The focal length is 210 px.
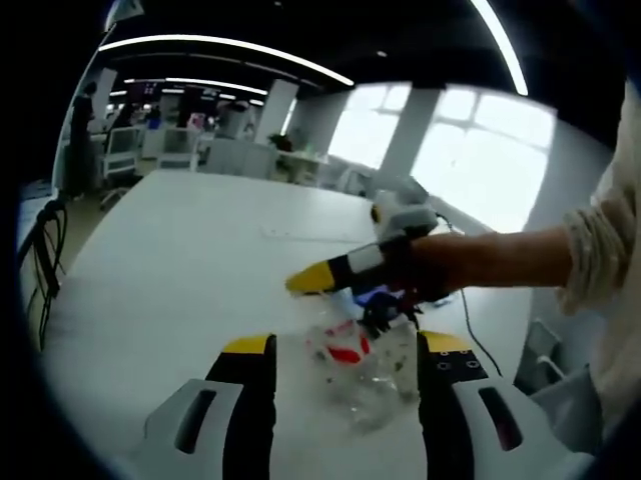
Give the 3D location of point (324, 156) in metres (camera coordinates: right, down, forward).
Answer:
(-0.292, -1.543, 3.417)

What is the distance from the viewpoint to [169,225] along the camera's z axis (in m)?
0.361

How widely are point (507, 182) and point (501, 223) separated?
485 millimetres

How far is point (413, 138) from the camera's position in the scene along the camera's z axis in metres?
2.770

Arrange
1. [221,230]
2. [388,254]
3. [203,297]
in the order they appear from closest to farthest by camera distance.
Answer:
[388,254] < [203,297] < [221,230]

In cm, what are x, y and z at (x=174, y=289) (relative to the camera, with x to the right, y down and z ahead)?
(-24.5, 6.4, 23.8)

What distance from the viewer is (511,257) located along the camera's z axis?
0.176 meters

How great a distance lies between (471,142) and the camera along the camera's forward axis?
2.086 metres

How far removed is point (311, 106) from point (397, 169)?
12.235 ft

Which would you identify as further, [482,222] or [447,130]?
[447,130]

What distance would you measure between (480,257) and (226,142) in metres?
1.365

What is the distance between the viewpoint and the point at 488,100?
176.7 cm

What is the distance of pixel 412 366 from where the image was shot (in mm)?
213

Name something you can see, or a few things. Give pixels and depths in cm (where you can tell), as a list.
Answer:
- dark cable (468, 325)
- white desk (190, 290): 25.3 cm
- clear plastic bottle (366, 370)
- light knitted sleeve (601, 255)

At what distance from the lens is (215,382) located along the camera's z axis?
0.184ft

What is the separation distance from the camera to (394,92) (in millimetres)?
2961

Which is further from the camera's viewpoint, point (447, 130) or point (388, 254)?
point (447, 130)

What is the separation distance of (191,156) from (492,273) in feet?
8.243
